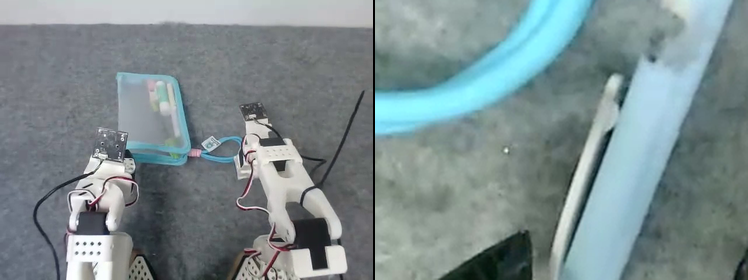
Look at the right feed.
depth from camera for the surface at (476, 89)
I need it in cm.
10.9 centimetres
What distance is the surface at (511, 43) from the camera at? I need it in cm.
10.9 centimetres
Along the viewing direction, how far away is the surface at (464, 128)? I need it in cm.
11.8 centimetres
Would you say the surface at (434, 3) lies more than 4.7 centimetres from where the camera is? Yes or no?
yes
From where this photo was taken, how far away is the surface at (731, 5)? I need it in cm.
10.9 centimetres
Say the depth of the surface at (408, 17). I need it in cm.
11.3 centimetres
